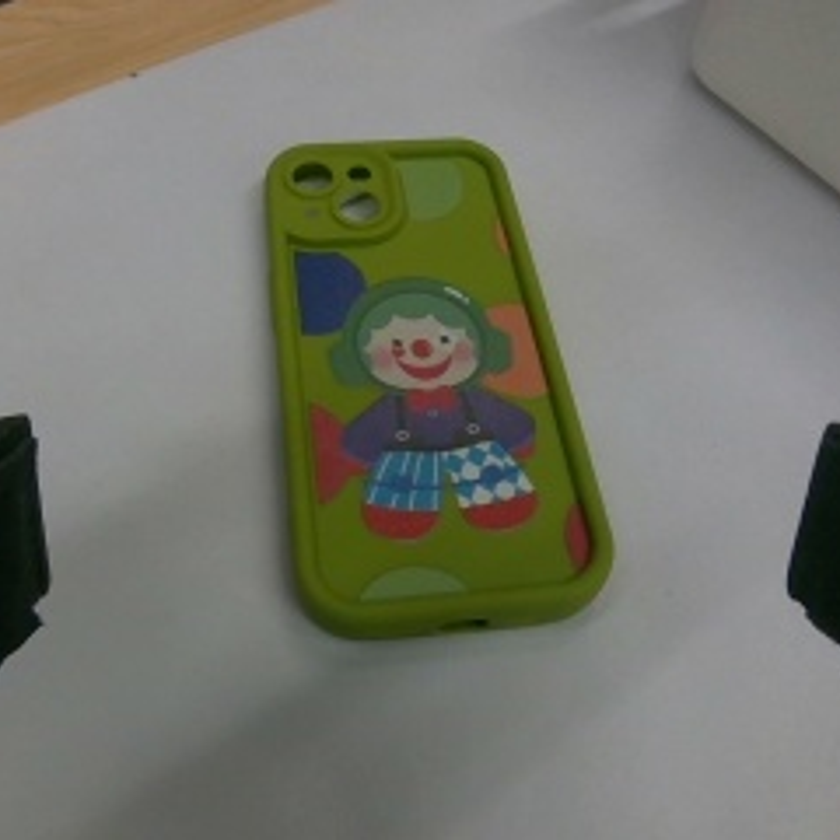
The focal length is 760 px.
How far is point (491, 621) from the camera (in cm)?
17.4
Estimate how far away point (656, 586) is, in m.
0.185
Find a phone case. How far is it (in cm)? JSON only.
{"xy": [453, 540], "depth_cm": 17.8}
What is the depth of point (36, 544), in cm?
8.8
